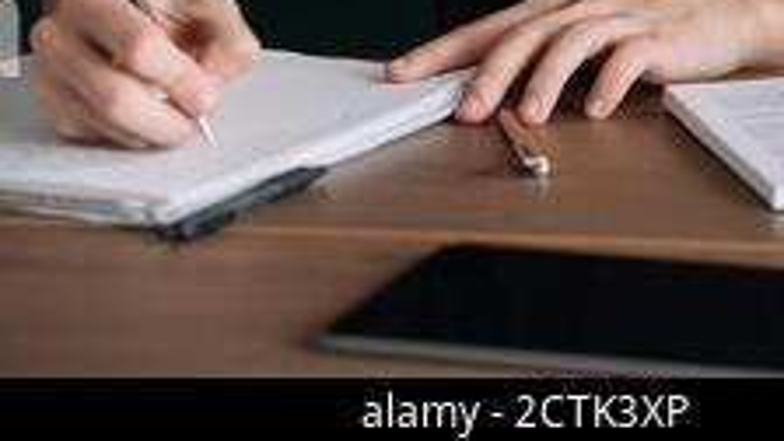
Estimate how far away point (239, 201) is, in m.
1.80
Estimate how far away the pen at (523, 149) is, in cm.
189.3
